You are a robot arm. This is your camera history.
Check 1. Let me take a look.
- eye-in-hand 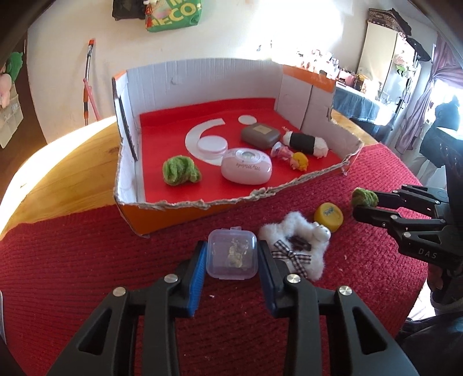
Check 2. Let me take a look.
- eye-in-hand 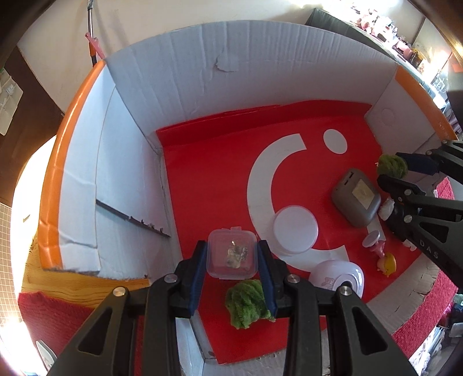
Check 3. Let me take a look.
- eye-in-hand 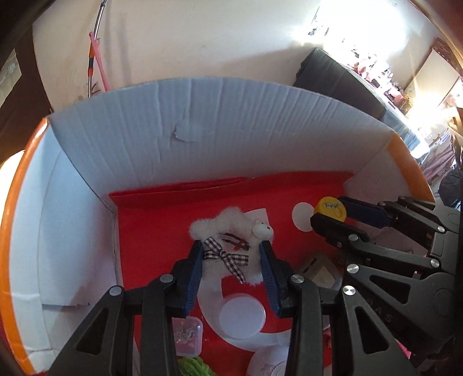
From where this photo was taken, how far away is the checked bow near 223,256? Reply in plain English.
The distance from the camera to the checked bow near 223,256 is 5.1 inches.
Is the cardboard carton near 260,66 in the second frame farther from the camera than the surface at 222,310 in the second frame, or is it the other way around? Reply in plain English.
Measured from the camera, the farther of the cardboard carton near 260,66 in the second frame and the surface at 222,310 in the second frame is the surface at 222,310 in the second frame.
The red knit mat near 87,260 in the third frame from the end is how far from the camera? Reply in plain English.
The z-distance from the camera to the red knit mat near 87,260 in the third frame from the end is 4.4 inches.
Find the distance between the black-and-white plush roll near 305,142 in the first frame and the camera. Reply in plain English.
Seen from the camera, the black-and-white plush roll near 305,142 in the first frame lies at a depth of 8.5 inches.
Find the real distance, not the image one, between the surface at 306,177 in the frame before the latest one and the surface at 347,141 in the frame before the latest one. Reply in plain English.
The 3D distance between the surface at 306,177 in the frame before the latest one and the surface at 347,141 in the frame before the latest one comes to 3.6 inches.
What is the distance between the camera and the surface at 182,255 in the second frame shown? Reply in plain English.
The distance between the camera and the surface at 182,255 in the second frame shown comes out to 6.1 inches.
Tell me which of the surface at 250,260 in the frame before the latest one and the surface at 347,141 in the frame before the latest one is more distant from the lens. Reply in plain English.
Of the two, the surface at 250,260 in the frame before the latest one and the surface at 347,141 in the frame before the latest one, the farther is the surface at 347,141 in the frame before the latest one.
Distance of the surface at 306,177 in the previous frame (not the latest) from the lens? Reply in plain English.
From the lens, the surface at 306,177 in the previous frame (not the latest) is about 6.8 inches away.
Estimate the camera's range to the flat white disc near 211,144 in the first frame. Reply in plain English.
The distance from the camera to the flat white disc near 211,144 in the first frame is 8.3 inches.
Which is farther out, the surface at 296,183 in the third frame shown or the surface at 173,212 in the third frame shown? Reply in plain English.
Out of the surface at 296,183 in the third frame shown and the surface at 173,212 in the third frame shown, the one further from the camera is the surface at 296,183 in the third frame shown.
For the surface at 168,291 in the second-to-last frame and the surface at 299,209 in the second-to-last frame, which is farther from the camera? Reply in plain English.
Of the surface at 168,291 in the second-to-last frame and the surface at 299,209 in the second-to-last frame, the more distant from the viewpoint is the surface at 299,209 in the second-to-last frame.
